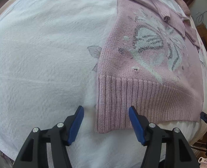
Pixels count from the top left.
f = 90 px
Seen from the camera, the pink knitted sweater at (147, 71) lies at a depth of 14 cm.
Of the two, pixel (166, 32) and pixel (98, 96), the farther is pixel (166, 32).
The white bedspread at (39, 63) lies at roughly 11 cm from the camera.
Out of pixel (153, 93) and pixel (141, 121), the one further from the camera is pixel (153, 93).
